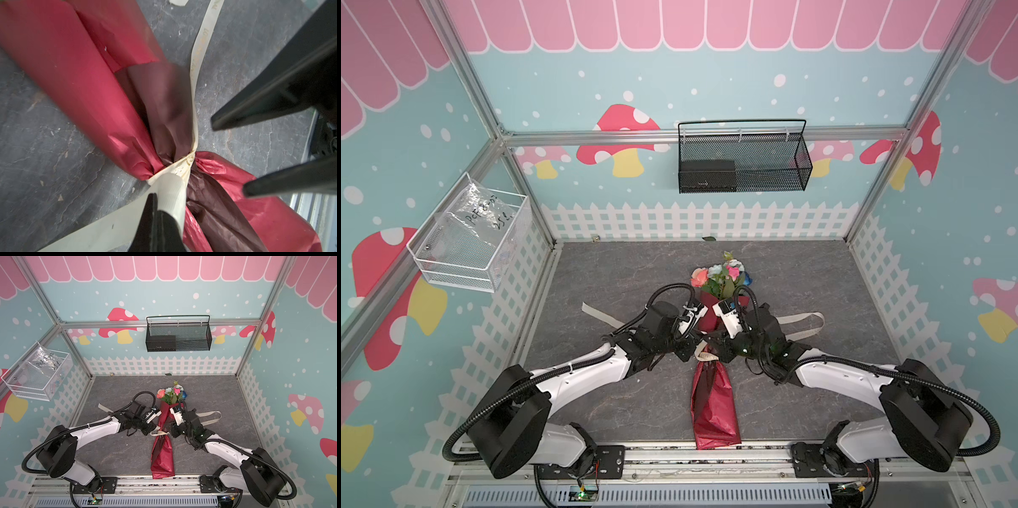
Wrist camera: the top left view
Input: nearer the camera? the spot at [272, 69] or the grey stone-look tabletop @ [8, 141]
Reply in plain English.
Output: I'd say the spot at [272, 69].
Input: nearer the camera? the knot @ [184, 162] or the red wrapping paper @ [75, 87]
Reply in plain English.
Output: I'd say the red wrapping paper.
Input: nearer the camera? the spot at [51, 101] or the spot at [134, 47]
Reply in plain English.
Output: I'd say the spot at [134, 47].
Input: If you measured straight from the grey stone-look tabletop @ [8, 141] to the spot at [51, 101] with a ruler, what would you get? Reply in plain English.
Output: Somewhere around 5.6 cm.
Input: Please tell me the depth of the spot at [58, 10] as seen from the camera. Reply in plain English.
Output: Its depth is about 11.1 cm.
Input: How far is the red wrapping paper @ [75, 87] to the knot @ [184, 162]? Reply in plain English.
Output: I'd say 12.1 cm.
